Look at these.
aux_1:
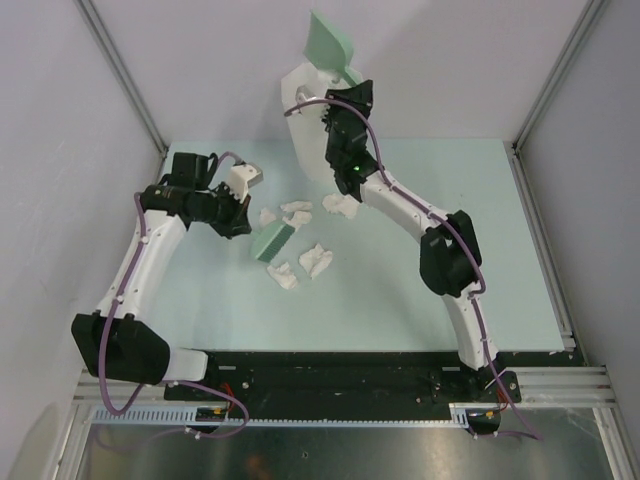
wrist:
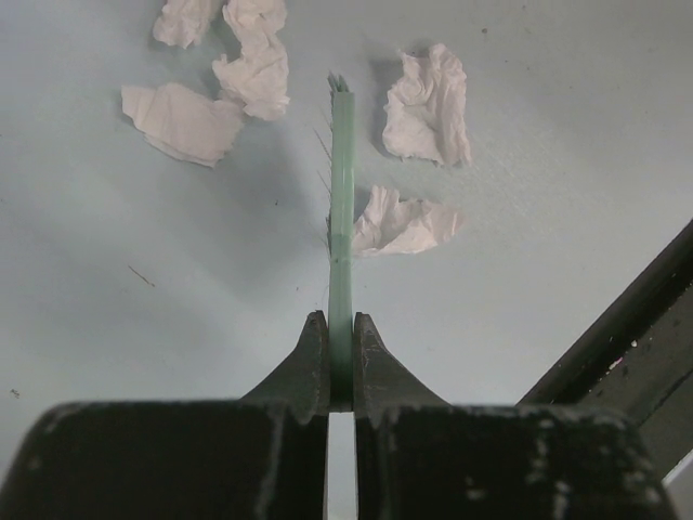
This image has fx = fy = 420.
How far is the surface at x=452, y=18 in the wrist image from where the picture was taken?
34.0 centimeters from the camera.

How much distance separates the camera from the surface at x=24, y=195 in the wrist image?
It's roughly 32.7 centimeters from the lens.

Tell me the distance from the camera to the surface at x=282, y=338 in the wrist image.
35.8 centimeters.

